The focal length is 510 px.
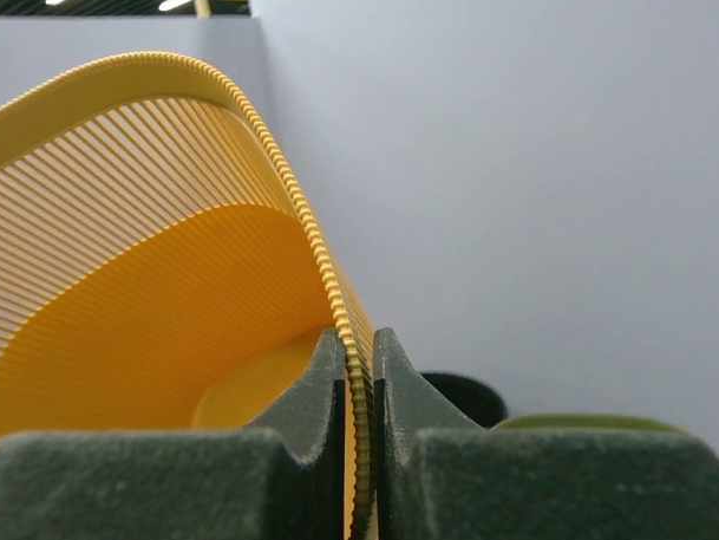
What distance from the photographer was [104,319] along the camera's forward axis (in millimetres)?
284

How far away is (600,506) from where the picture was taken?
0.03 meters

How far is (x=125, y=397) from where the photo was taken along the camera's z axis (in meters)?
0.29

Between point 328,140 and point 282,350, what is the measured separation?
2.560 feet

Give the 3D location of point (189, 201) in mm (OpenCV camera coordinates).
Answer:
(-88, -35, 265)

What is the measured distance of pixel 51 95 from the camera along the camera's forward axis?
0.23 meters

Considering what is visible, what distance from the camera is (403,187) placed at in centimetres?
88.4

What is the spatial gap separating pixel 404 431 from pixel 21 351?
0.27 m

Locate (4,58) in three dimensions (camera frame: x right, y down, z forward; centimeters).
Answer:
(-57.5, -34.2, 82.9)

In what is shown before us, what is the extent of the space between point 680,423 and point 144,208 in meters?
0.63

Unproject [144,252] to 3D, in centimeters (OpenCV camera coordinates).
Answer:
(-11.6, -1.0, 27.7)

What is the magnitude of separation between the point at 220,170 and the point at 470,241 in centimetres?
59.3

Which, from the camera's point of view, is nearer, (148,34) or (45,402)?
(45,402)

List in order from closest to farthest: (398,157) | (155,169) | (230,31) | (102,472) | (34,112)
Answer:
1. (102,472)
2. (34,112)
3. (155,169)
4. (398,157)
5. (230,31)

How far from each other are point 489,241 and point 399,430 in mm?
719

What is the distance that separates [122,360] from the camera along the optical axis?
0.951 feet

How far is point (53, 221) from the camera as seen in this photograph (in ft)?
0.85

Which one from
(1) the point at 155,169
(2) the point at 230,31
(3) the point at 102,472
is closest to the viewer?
(3) the point at 102,472

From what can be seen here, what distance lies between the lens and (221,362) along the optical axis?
0.30m

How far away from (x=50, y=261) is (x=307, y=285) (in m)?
0.14

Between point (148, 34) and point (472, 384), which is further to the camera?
point (148, 34)

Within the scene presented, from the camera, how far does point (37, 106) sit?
22.7 centimetres

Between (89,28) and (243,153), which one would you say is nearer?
(243,153)
